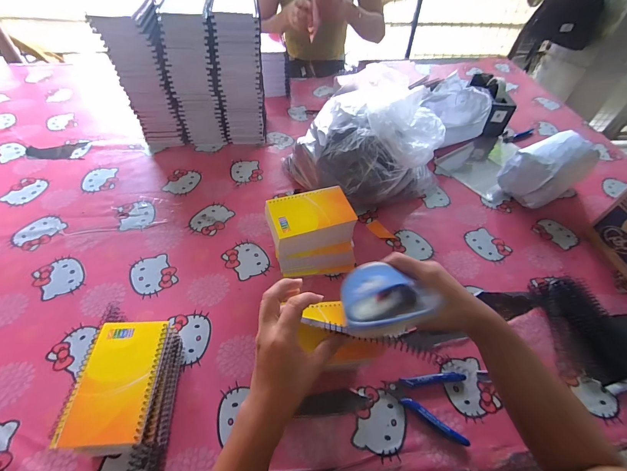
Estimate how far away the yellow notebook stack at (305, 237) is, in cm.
53.8
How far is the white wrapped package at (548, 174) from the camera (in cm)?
68.8
